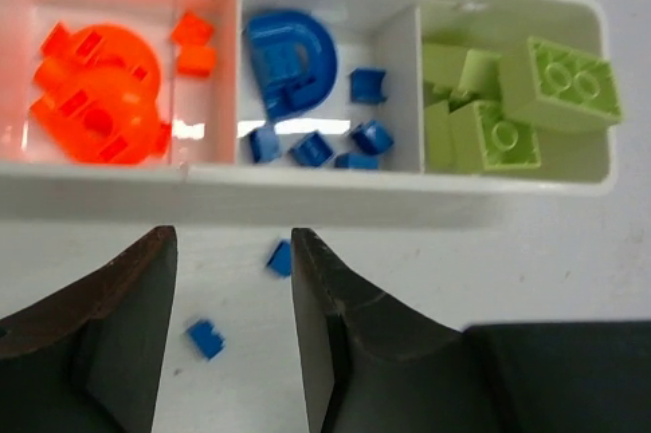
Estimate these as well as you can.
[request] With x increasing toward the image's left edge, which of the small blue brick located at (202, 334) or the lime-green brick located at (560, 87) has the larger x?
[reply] the small blue brick
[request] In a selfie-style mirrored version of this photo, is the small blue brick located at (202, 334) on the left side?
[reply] no
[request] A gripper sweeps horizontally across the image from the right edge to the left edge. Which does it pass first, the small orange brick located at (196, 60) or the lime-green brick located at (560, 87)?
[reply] the lime-green brick
